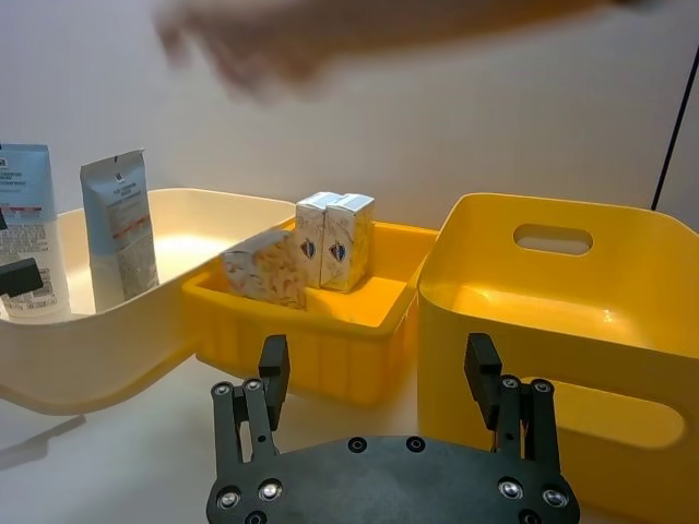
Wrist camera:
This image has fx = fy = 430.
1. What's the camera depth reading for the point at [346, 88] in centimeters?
It's roughly 49.6 centimetres from the lens.
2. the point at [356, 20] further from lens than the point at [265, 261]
yes
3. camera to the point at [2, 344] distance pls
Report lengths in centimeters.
Depth: 29.3 centimetres.
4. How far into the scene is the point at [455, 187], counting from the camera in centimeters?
Roughly 49.2 centimetres.
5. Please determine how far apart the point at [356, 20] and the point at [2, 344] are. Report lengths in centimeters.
Around 43.9 centimetres, point to point.
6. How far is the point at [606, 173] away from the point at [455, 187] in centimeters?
approx 15.2 centimetres
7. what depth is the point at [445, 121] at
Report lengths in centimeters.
Approximately 47.1 centimetres.
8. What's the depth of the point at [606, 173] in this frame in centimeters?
About 43.3 centimetres.
